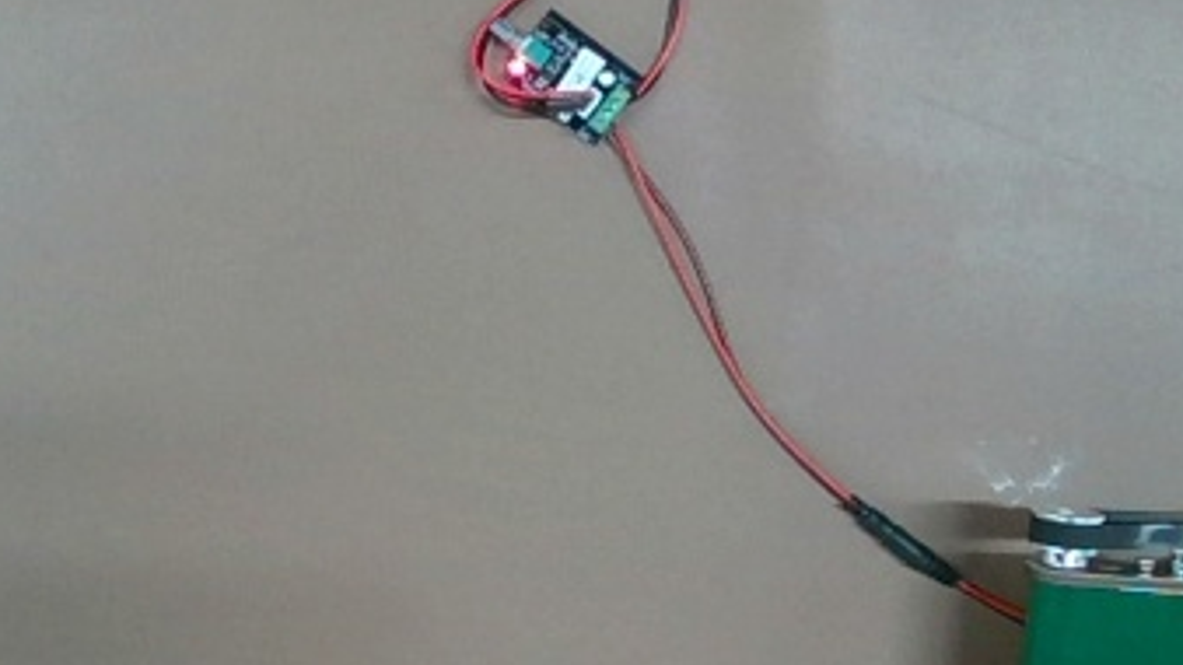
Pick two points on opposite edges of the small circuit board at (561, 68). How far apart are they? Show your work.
Real span: about 5.1 cm
Opposite edges: (523, 39), (620, 113)
Span in pixels = sqrt((620 - 523)^2 + (113 - 39)^2) = 122 px
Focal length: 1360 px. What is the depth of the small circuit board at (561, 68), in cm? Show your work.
Distance from the camera = focal length * real span / span in pixels = 1360 * 5.1 / 122 = 56.9 cm
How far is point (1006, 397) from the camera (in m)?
0.591
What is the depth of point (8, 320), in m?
0.579
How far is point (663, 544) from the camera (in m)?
0.594
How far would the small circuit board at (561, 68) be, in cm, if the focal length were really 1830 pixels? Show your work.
Distance from the camera = focal length * real span / span in pixels = 1830 * 5.1 / 122 = 76.5 cm
